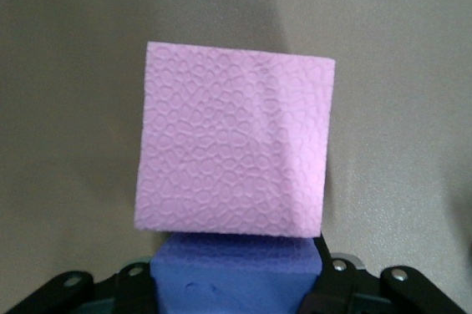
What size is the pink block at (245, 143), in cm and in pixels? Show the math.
Physical size ~ 5.6 cm
Edges: (142, 135), (326, 150)
Size in pixels = sqrt((326 - 142)**2 + (150 - 135)**2) = 185 px
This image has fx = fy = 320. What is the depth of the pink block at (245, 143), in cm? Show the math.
Depth = focal length * physical size / size in pixels = 320 * 5.6 / 185 = 9.7 cm
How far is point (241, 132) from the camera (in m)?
0.099
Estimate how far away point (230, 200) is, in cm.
9.8
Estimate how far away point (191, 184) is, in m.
0.098
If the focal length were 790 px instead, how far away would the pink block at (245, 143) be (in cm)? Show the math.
Depth = focal length * physical size / size in pixels = 790 * 5.6 / 185 = 23.9 cm
